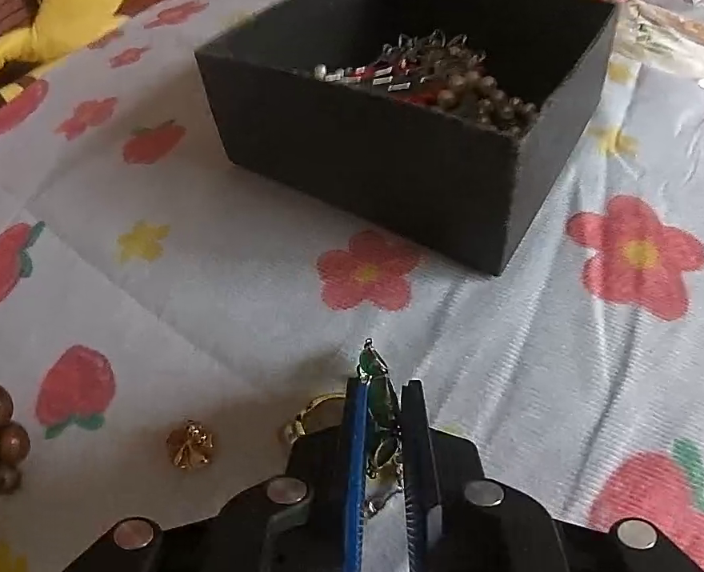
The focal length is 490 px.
<question>Does the spot at pixel (503, 83) appear closer to the camera than the spot at pixel (633, 495) in this picture? Yes or no?</question>
<answer>No</answer>
<question>i need the depth for the spot at pixel (175, 386)</question>
<answer>The depth is 0.145 metres.</answer>
<question>Find the distance between the spot at pixel (309, 22) and the camera.</question>
<answer>Estimated at 0.200 metres.</answer>
<question>hey which is further back, the spot at pixel (198, 233) or the spot at pixel (154, 157)</question>
<answer>I think the spot at pixel (154, 157).</answer>
